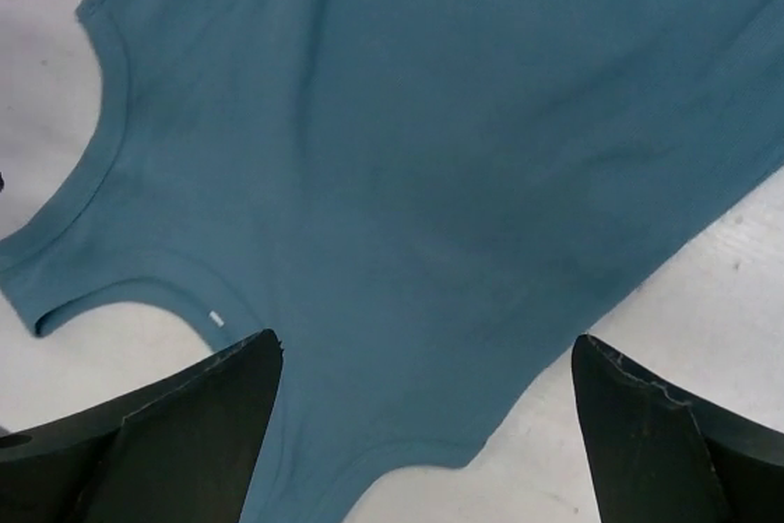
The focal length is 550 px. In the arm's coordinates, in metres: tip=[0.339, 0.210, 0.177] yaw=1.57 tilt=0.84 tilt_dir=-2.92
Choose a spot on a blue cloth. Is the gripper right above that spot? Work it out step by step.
Blue cloth: at (408, 158)
Going straight down, the gripper lands at: (506, 295)
Gap right in the picture ≈ -0.055 m
Gap up in the picture ≈ 0.074 m
Picture right, in the arm's axes = (cos(yaw), sin(yaw)) = (cos(1.57), sin(1.57)) = (0.001, 1.000)
Picture up, in the arm's axes = (-sin(yaw), cos(yaw)) = (-1.000, 0.001)
Move = gap right · picture right + gap up · picture up = -0.055 · (0.001, 1.000) + 0.074 · (-1.000, 0.001) = (-0.074, -0.055) m
New position = tip + move = (0.339, 0.210) + (-0.074, -0.055) = (0.265, 0.155) m
Distance to move = √((-0.074)² + (-0.055)²) = 0.092 m
Lined up (within 0.02 m)? 0.092 ≥ 0.02, so no
